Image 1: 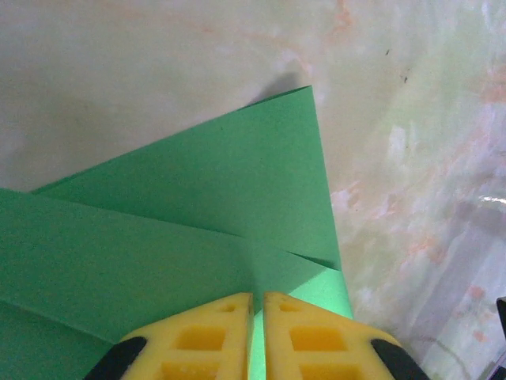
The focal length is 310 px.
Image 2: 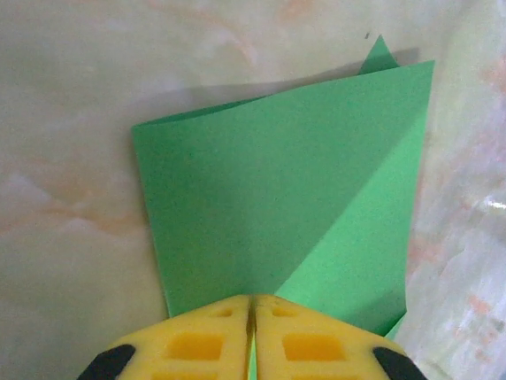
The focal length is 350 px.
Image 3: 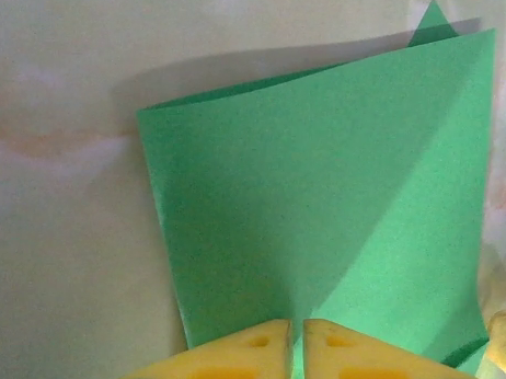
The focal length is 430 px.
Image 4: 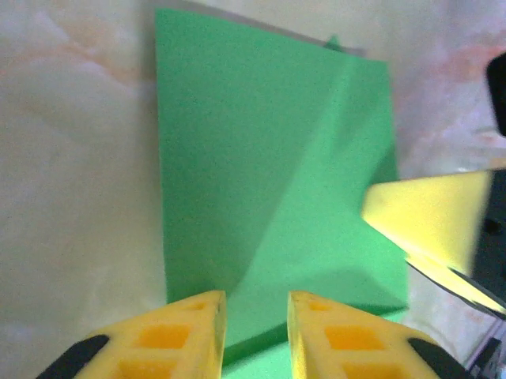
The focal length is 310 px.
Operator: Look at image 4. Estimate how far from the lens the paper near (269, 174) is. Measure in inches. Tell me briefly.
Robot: Roughly 3.9 inches.
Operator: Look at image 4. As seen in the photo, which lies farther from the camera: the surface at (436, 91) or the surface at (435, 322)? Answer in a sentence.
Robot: The surface at (435, 322) sits farther back.
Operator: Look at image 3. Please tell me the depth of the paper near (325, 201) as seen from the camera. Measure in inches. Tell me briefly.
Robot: About 3.6 inches from the camera.
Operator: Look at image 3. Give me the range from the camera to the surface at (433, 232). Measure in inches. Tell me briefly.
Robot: Depth: 4.5 inches.
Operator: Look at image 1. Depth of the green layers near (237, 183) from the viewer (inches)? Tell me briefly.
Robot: About 3.2 inches from the camera.
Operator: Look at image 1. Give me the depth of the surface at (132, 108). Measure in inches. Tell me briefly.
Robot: 2.4 inches from the camera.
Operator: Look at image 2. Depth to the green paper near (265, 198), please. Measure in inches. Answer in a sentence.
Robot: It's 3.5 inches away.
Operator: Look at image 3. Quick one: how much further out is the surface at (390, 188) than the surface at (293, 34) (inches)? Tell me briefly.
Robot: Approximately 0.9 inches.
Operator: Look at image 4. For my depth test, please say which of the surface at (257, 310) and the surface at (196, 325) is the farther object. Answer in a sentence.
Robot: The surface at (257, 310) is deeper.
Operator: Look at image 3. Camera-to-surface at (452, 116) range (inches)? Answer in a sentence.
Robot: It's roughly 4.3 inches from the lens.
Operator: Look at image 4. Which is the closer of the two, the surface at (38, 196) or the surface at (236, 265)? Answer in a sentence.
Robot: It looks like the surface at (38, 196) is nearer.
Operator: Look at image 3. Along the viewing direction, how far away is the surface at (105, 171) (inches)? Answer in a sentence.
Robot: The depth is 2.6 inches.
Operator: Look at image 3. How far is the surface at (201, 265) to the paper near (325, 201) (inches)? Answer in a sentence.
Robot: It comes to 1.2 inches.
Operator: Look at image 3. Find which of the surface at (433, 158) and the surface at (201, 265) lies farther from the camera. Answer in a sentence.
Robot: It would be the surface at (433, 158).
